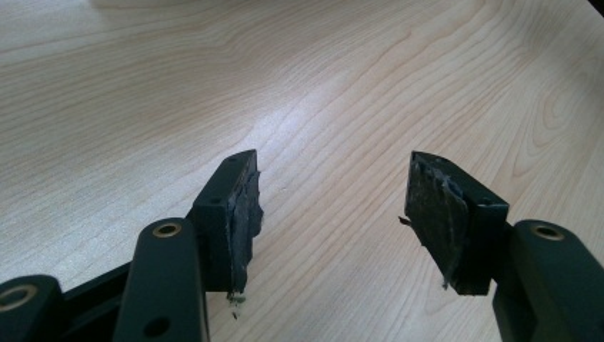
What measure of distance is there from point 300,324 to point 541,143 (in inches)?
9.43

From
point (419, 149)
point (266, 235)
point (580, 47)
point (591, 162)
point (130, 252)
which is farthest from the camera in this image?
point (580, 47)

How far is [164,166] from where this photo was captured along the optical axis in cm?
13.6

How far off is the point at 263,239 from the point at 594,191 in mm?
276

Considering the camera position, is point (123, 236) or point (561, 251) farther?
point (123, 236)

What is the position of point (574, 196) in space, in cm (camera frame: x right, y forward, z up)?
(20.8, 23.5, -2.0)

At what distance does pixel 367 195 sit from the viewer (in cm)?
16.8

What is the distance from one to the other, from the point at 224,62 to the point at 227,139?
1.83 inches

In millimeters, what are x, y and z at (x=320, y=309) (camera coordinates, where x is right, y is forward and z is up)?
(8, 137, -62)

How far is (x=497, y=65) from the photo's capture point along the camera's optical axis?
26.5 centimetres

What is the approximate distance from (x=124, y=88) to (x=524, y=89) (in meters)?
0.304

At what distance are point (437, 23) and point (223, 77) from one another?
194 mm

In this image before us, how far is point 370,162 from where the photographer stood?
0.581ft

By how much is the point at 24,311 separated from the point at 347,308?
12.0cm

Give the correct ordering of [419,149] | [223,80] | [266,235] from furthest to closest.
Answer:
[419,149] > [223,80] > [266,235]

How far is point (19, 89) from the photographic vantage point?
0.126 metres

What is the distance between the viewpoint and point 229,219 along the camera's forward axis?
7.3 cm

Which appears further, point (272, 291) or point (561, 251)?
point (272, 291)

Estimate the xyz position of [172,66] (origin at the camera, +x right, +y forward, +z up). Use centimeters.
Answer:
(-6.6, 15.5, 5.3)

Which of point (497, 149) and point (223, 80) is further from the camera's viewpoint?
point (497, 149)

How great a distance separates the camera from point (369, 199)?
16.8cm

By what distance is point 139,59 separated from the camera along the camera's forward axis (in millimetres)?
150

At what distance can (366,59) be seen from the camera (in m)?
0.208
